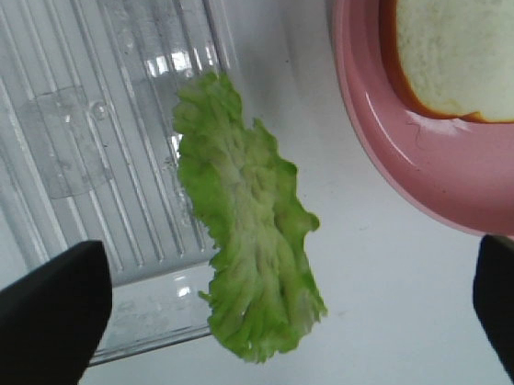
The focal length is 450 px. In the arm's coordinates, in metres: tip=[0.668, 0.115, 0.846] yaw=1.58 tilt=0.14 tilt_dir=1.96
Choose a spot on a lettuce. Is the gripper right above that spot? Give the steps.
Lettuce: at (264, 300)
Where the gripper would land: (277, 209)
Offset right in the image: about -0.005 m
Offset up in the image: about -0.022 m
Image right, in the arm's axes = (cos(yaw), sin(yaw)) = (cos(1.58), sin(1.58)) = (-0.009, 1.000)
Image up, in the arm's axes = (-sin(yaw), cos(yaw)) = (-1.000, -0.009)
Move = offset right * image right + offset up * image up = -0.005 * (-0.009, 1.000) + (-0.022) * (-1.000, -0.009) = (0.022, -0.005) m
Target = tip + move = (0.668, 0.115) + (0.022, -0.005) = (0.690, 0.110) m
Length of the move = sqrt(0.022^2 + (-0.005)^2) = 0.023 m
Lined up (within 0.02 m)? 0.023 >= 0.02, so no
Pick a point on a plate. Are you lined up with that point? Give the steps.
Plate: at (508, 179)
Where the gripper would land: (277, 209)
Offset right in the image: about 0.134 m
Offset up in the image: about -0.020 m (measured parallel to the ground, though from here the point appears above the landing spot)
Image right, in the arm's axes = (cos(yaw), sin(yaw)) = (cos(1.58), sin(1.58)) = (-0.009, 1.000)
Image up, in the arm's axes = (-sin(yaw), cos(yaw)) = (-1.000, -0.009)
Move = offset right * image right + offset up * image up = 0.134 * (-0.009, 1.000) + (-0.020) * (-1.000, -0.009) = (0.019, 0.134) m
Target = tip + move = (0.668, 0.115) + (0.019, 0.134) = (0.687, 0.249) m
Length of the move = sqrt(0.019^2 + 0.134^2) = 0.135 m
Lined up (within 0.02 m)? 0.135 >= 0.02, so no
